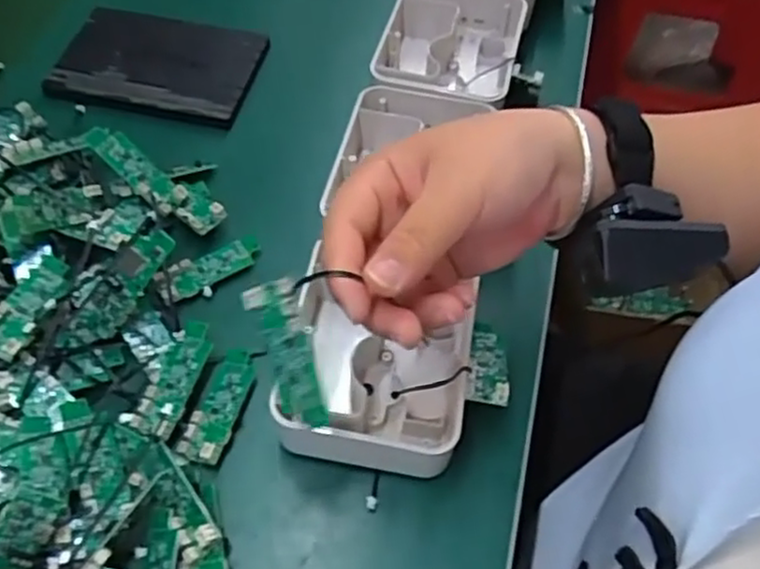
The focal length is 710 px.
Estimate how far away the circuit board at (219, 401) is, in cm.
40.3
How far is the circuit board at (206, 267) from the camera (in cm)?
45.4
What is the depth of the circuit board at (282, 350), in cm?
32.4
